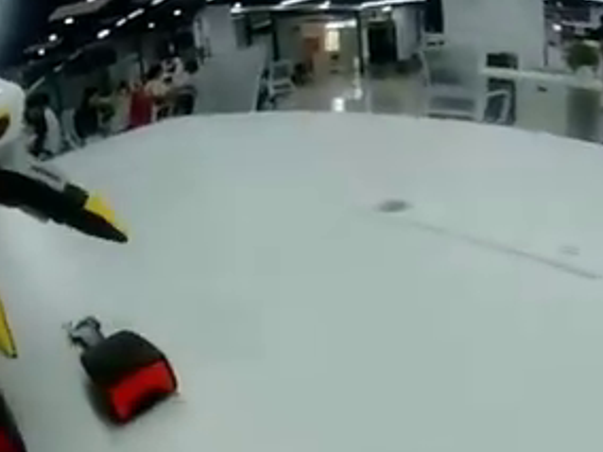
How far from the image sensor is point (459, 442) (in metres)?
0.211

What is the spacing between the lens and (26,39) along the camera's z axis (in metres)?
4.892

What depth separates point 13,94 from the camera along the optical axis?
0.261 metres

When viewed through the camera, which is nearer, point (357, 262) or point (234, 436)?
point (234, 436)

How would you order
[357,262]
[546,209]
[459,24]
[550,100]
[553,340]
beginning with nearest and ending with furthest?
[553,340] < [357,262] < [546,209] < [550,100] < [459,24]

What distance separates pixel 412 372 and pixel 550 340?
110 millimetres

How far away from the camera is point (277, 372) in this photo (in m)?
0.291

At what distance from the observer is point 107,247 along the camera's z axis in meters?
0.584

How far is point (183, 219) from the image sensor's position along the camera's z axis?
2.075ft

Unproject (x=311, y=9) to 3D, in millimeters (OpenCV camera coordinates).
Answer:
(95, -2984, 5651)

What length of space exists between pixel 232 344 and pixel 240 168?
58.6 cm

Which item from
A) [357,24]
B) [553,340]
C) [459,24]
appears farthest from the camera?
[357,24]

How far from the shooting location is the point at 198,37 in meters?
5.851

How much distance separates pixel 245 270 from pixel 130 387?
0.205m

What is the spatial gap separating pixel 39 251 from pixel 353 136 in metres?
0.714

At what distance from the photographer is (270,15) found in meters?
5.717

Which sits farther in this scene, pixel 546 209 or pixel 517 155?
pixel 517 155

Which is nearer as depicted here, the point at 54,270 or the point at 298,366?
the point at 298,366

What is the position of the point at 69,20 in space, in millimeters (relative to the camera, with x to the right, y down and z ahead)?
(-3116, -2980, 5121)

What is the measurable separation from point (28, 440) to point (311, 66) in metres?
5.917

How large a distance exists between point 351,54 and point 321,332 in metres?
5.792

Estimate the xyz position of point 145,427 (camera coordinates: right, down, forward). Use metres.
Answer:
(-0.101, 0.123, 0.253)

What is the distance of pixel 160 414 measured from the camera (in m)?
0.263
